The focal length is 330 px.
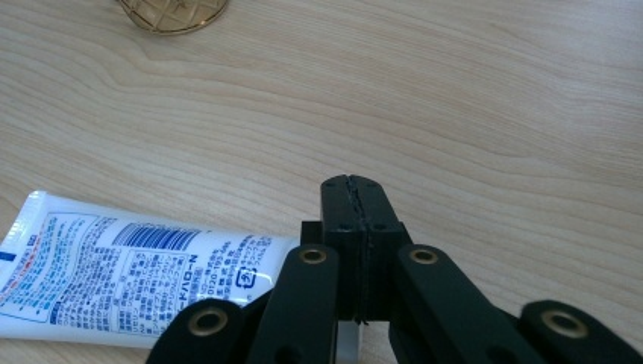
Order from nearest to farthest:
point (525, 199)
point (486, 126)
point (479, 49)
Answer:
1. point (525, 199)
2. point (486, 126)
3. point (479, 49)

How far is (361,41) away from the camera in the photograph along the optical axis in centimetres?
20.5

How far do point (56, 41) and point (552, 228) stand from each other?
31.0 cm

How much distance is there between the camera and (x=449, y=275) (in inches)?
2.55

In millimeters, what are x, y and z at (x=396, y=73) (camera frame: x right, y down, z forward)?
(44, -62, 190)

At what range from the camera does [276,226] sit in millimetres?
147

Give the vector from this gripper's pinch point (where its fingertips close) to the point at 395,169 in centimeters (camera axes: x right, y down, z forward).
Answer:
(2.7, -1.3, 4.6)

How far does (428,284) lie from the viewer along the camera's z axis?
0.062 meters

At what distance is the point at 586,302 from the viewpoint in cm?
12.6

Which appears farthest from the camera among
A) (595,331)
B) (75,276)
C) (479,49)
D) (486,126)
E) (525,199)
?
(479,49)

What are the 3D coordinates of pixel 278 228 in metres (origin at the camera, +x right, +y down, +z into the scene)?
(-0.019, 0.021, 0.147)

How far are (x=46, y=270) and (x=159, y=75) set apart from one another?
0.123 meters

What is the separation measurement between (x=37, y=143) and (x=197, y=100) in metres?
0.088

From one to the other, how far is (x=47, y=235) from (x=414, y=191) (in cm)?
15.7

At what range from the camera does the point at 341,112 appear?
17.8 cm

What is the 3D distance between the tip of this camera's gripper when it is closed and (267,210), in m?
0.052

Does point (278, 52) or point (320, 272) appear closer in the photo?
point (320, 272)

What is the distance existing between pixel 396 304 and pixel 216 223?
9.9 cm

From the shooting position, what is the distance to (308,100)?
0.599 feet

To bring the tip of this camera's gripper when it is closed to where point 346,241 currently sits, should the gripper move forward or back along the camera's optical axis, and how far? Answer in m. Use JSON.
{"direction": "back", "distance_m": 0.035}

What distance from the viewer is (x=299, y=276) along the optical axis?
64 mm

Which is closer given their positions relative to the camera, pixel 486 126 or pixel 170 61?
pixel 486 126

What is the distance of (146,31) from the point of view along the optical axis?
22.1cm

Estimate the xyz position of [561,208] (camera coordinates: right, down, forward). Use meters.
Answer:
(0.107, 0.012, 0.145)

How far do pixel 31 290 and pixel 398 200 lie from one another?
15.0cm

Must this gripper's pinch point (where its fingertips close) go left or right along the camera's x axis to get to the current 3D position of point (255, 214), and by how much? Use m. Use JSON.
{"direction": "left", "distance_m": 0.039}
